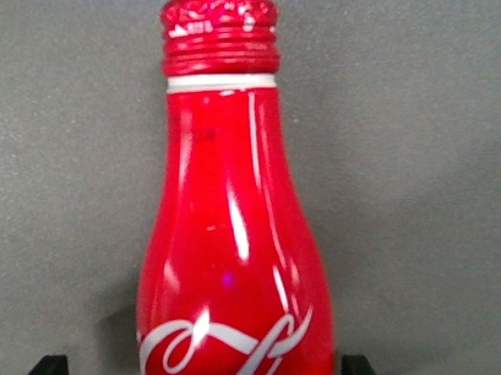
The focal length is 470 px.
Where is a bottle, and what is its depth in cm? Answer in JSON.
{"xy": [237, 327], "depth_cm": 10.0}
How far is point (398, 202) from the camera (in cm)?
14.6
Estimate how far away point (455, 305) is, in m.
0.15
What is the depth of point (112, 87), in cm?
14.1
